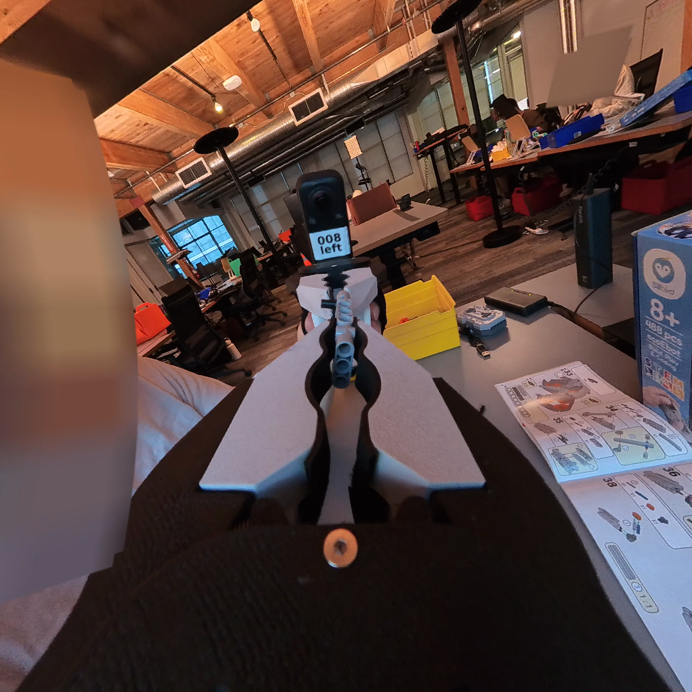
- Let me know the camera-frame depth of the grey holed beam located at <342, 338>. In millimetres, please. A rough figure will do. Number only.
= 120
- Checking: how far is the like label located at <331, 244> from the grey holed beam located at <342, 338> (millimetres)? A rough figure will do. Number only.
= 209
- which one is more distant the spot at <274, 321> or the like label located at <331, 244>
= spot at <274, 321>
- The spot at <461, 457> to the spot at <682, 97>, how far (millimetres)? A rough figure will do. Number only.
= 2546
